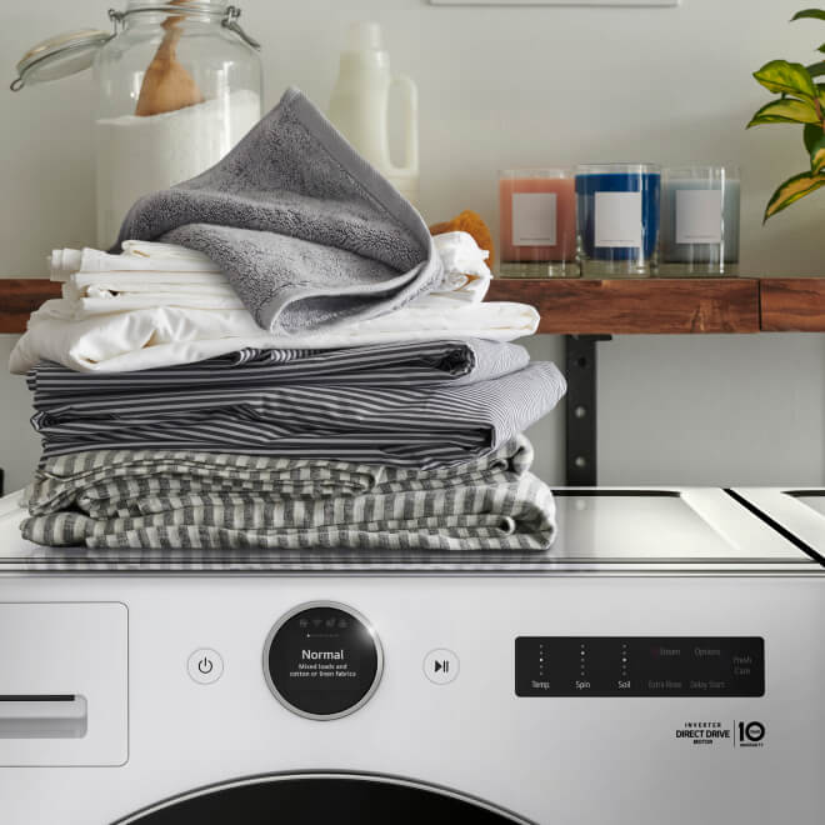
**distance the blue candle jar @ 618,219 and the gray towel @ 298,224
Measure in mm. Answer in a sentence.**
I'd say 373 mm.

**From this photo, how wide is the detergent bottle @ 374,106 (mm)? Tell me briefly.**
82 mm or so.

**Looking at this photo, what's the depth of the detergent bottle @ 374,106 (mm)? Tell me briefly.**
Around 1482 mm.

**Could you tell me the width of the blue candle jar @ 618,219 (mm)? Tell me briefly.**
Roughly 71 mm.

**How long is the gingham folded blanket @ 291,504, measured along its longest visible side (mm)? Tell me briefly.**
Around 371 mm long.

**From the camera's point of view, is the gray striped folded cloth @ 306,419 or the blue candle jar @ 618,219 farther away? Answer in a sentence.**
The blue candle jar is further away.

